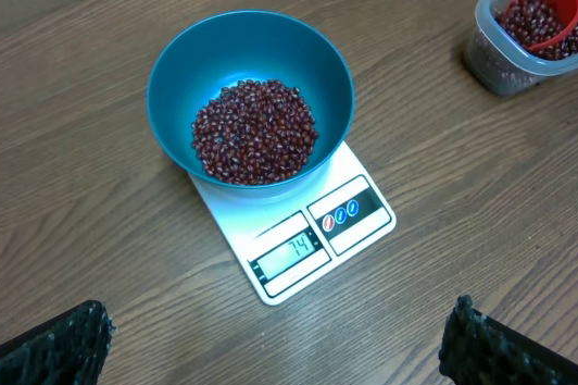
- The white scale at pixel column 298, row 226 - right of the hand or not? Format: JSON
- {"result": true}
- What left-right shift would put the TCP in line with the blue bowl at pixel column 252, row 44, in centimetres? Format: JSON Count right as positive.
- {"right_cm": -2.8}
- Along the approach direction, how far must the gripper still advance to reach the white scale at pixel column 298, row 226, in centimetres? Format: JSON
- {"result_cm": 21.6}
- How far in front of the tool tip does the blue bowl at pixel column 252, row 44 sit along the tool axis, ignoring sideways offset, in centimetres? Format: JSON
- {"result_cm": 29.1}
